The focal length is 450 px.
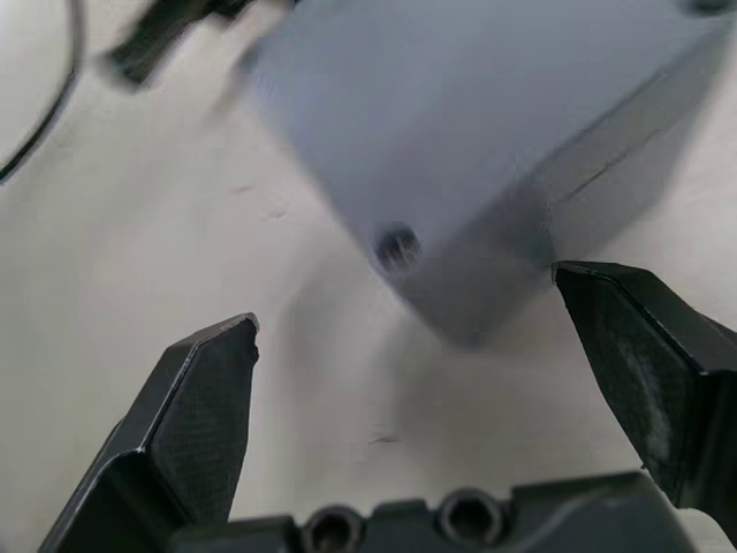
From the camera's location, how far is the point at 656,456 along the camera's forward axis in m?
0.071

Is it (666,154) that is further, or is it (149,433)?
(666,154)

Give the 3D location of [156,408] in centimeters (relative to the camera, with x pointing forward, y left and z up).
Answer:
(6.7, 3.2, -2.0)

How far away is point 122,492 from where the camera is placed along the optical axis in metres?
0.061

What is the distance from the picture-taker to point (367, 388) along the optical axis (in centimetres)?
11.6

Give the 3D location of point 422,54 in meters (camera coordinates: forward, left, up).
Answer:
(0.075, -0.009, 0.036)

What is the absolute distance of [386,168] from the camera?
7.2 cm

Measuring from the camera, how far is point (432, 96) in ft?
0.238

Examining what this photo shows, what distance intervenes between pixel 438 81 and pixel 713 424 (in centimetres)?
6.4

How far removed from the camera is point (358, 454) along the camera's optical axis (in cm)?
11.0

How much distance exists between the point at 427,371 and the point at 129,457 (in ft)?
0.229

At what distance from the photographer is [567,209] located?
0.080m

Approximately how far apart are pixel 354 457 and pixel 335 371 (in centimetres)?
2.2

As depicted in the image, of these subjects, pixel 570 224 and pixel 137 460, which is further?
pixel 570 224

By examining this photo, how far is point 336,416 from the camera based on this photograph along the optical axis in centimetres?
11.5

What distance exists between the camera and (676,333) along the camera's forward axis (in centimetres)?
6.5

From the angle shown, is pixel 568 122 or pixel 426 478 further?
pixel 426 478

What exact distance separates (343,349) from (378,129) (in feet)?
0.216

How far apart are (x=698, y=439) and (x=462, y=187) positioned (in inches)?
1.91

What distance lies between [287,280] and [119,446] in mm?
78

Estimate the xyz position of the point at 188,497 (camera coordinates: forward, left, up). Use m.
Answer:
(0.067, 0.028, -0.034)
